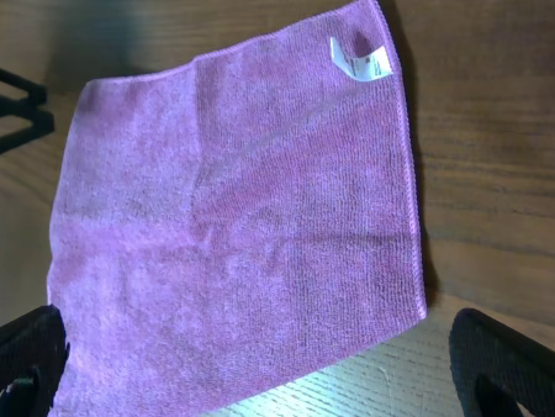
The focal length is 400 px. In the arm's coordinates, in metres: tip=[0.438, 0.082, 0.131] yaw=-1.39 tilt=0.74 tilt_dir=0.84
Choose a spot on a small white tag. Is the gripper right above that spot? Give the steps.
Small white tag: pixel (363, 63)
Going straight down, the gripper lands at: (374, 290)
Offset right in the picture: about -0.003 m
Offset up in the picture: about 0.125 m
Picture right, in the arm's axes = (cos(yaw), sin(yaw)) = (cos(-1.39), sin(-1.39)) = (0.180, -0.984)
Picture up, in the arm's axes = (-sin(yaw), cos(yaw)) = (0.984, 0.180)
Move = offset right * picture right + offset up * picture up = -0.003 * (0.180, -0.984) + 0.125 * (0.984, 0.180) = (0.122, 0.025) m
Goal = tip + move = (0.438, 0.082) + (0.122, 0.025) = (0.560, 0.107) m
Length of the move = sqrt(0.122^2 + 0.025^2) = 0.125 m
Lined up (within 0.02 m)? 0.125 >= 0.02, so no
